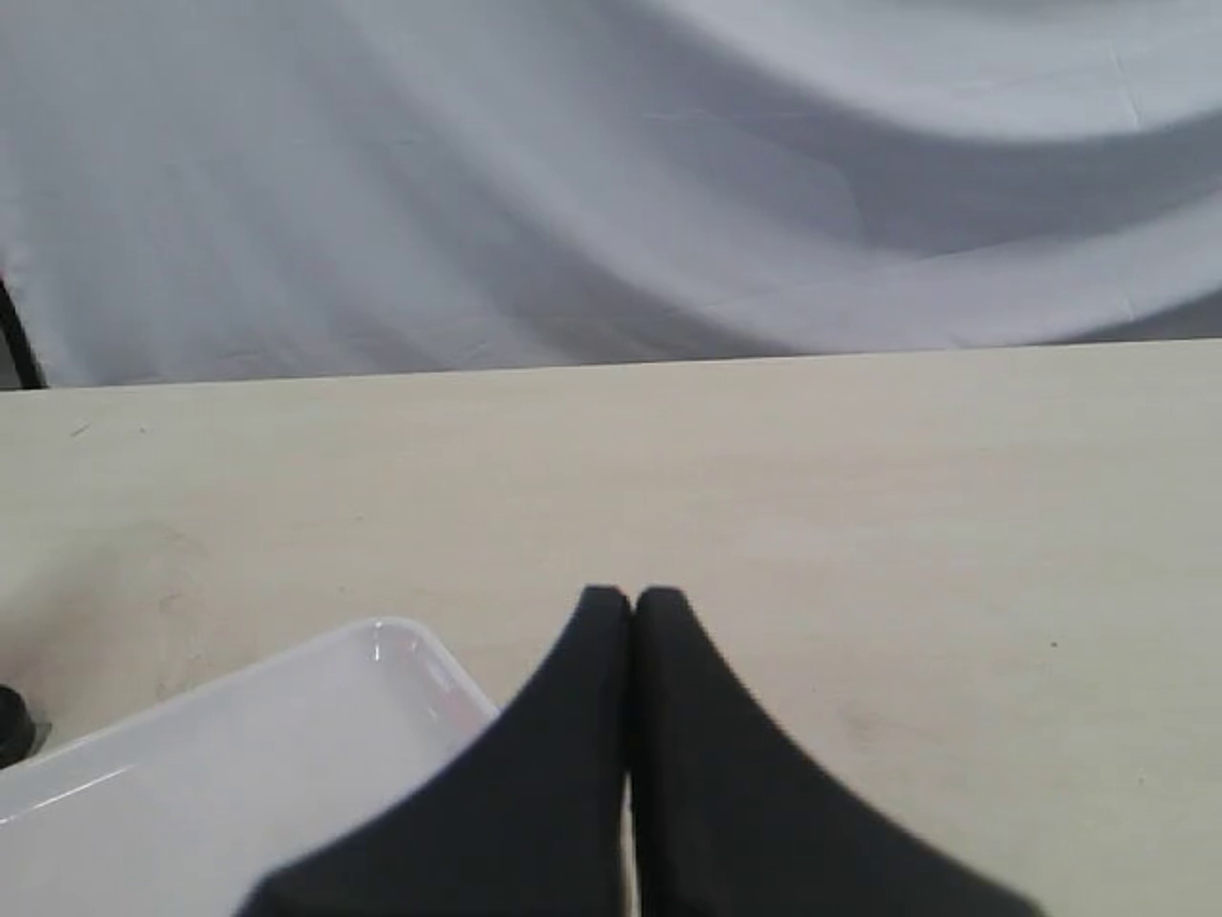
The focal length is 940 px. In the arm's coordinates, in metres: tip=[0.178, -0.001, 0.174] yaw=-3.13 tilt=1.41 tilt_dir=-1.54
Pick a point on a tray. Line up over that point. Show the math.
Tray: at (231, 734)
Going straight down, the gripper lands: below the picture
Offset right in the picture ≈ -0.172 m
Offset up in the picture ≈ 0.191 m
Picture right, in the arm's axes = (cos(yaw), sin(yaw)) = (cos(-3.13), sin(-3.13)) = (-1.000, -0.012)
Picture up, in the arm's axes = (-sin(yaw), cos(yaw)) = (0.012, -1.000)
Move = offset right * picture right + offset up * picture up = -0.172 * (-1.000, -0.012) + 0.191 * (0.012, -1.000) = (0.174, -0.189) m
Target = tip + move = (0.178, -0.001) + (0.174, -0.189) = (0.352, -0.190) m
Distance to move = sqrt(0.174^2 + (-0.189)^2) = 0.257 m
Already lined up (within 0.02 m)? 0.257 >= 0.02, so no
